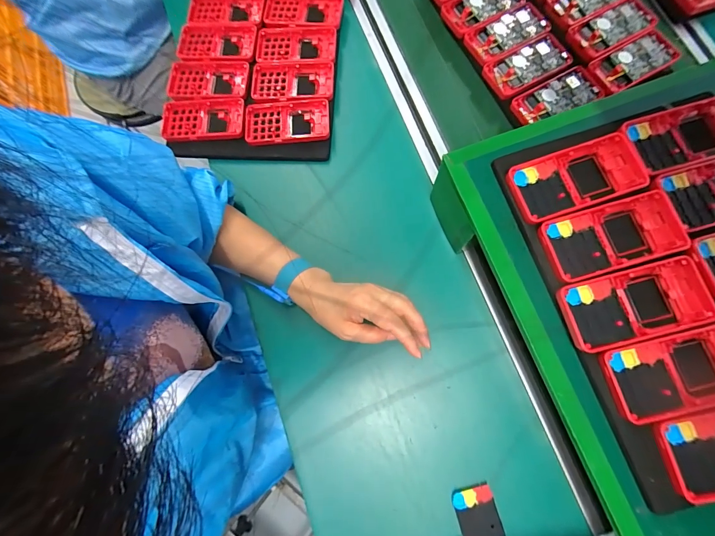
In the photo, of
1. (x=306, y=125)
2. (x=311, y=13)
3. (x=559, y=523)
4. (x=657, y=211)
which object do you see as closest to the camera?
(x=657, y=211)

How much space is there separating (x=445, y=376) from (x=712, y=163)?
353 millimetres

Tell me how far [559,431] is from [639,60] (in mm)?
551

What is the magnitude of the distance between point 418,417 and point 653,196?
0.341 meters

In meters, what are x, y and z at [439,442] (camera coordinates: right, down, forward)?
(0.099, 0.210, 0.393)

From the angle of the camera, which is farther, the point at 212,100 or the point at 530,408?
the point at 212,100

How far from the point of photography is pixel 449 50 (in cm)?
53.8

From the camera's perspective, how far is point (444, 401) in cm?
40.2

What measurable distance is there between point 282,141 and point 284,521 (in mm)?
1121

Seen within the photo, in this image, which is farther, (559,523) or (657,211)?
(559,523)

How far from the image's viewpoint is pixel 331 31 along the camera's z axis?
1.707ft

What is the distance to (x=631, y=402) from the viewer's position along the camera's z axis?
0.927ft

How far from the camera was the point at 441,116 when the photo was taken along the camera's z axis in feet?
1.895

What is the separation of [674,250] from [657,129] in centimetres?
13.4

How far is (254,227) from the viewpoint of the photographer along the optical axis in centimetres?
41.7

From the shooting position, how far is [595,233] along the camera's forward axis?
1.053ft

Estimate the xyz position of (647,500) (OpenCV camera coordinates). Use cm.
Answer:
(24.7, 19.9, 27.9)

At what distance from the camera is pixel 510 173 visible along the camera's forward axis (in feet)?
1.087

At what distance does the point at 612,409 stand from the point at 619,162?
245 millimetres

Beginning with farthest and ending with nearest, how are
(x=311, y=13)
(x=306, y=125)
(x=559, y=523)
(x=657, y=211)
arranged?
1. (x=311, y=13)
2. (x=306, y=125)
3. (x=559, y=523)
4. (x=657, y=211)

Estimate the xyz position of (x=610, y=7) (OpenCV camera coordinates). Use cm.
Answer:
(40.1, -41.4, 51.8)

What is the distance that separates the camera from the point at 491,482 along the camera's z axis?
14.95 inches

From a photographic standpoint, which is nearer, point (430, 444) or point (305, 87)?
point (430, 444)
